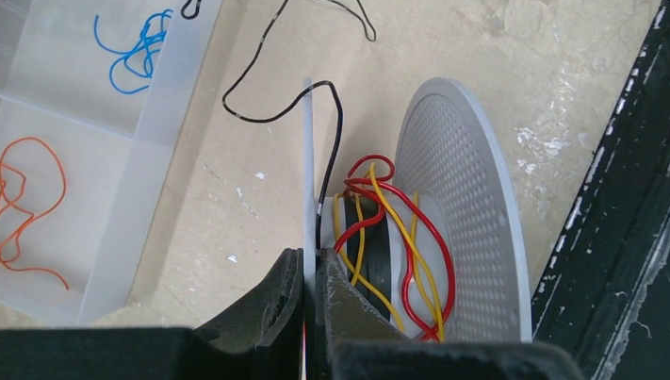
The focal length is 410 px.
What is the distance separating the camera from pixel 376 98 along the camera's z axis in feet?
1.051

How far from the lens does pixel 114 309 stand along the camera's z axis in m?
0.326

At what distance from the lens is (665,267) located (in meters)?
0.288

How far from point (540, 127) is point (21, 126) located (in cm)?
43.1

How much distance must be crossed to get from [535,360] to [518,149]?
306 mm

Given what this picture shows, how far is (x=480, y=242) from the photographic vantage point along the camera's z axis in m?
0.146

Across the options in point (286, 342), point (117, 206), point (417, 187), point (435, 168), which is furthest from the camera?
point (117, 206)

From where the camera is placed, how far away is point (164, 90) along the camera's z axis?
29.6cm

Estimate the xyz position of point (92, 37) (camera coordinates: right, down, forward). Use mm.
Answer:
(-209, -131, 345)

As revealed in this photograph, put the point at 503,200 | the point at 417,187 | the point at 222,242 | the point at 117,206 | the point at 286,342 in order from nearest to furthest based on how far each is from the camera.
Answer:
the point at 286,342
the point at 503,200
the point at 417,187
the point at 117,206
the point at 222,242

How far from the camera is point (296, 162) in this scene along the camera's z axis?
0.326 m

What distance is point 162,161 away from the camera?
1.067 ft

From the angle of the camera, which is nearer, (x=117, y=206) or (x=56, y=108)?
(x=117, y=206)

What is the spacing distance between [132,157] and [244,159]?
0.083 m

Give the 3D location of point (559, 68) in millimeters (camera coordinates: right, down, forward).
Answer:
(170, -92, 306)

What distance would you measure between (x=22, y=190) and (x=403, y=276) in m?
0.337

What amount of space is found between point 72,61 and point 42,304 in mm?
202

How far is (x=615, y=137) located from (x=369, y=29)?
0.664ft

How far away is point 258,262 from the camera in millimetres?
328

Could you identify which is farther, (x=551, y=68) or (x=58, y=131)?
(x=58, y=131)

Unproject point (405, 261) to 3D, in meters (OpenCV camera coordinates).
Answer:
(0.031, 0.032, 0.179)

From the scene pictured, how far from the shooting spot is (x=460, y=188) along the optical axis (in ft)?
0.544
